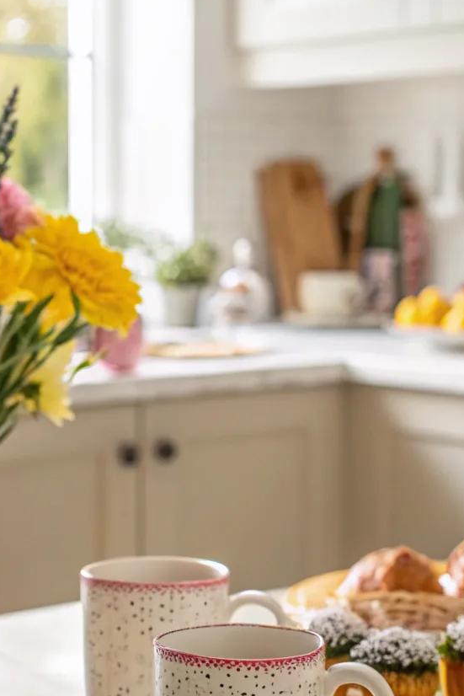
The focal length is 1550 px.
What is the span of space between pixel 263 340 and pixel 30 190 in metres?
0.71

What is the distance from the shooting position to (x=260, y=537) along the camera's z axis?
3217 millimetres

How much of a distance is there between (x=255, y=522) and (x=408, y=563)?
1.85 metres

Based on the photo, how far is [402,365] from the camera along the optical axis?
3128mm

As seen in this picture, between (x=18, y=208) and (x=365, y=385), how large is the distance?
2.11 m

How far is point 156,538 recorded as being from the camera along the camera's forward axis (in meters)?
3.01

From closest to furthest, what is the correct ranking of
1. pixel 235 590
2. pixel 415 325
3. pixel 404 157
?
1. pixel 235 590
2. pixel 415 325
3. pixel 404 157

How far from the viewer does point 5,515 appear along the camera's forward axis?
2.81 m

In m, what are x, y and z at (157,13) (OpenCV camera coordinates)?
(-0.18, -0.83, 3.92)

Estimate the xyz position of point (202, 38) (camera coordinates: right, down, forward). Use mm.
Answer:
(-71, -743, 3809)

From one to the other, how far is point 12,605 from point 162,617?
6.08 feet

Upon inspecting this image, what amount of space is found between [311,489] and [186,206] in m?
0.93

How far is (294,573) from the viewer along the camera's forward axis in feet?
10.8

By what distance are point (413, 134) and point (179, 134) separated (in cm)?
59

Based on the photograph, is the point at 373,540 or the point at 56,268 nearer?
the point at 56,268

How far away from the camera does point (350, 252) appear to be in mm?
4062

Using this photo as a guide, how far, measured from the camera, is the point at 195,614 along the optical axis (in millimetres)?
1079

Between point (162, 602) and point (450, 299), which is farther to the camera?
point (450, 299)

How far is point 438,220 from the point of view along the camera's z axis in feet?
12.8

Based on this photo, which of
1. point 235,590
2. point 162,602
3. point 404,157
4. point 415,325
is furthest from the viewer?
point 404,157

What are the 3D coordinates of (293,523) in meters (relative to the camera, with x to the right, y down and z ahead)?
(0.13, 0.37, 3.28)

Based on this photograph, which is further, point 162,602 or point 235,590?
point 235,590

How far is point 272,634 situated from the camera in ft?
3.13
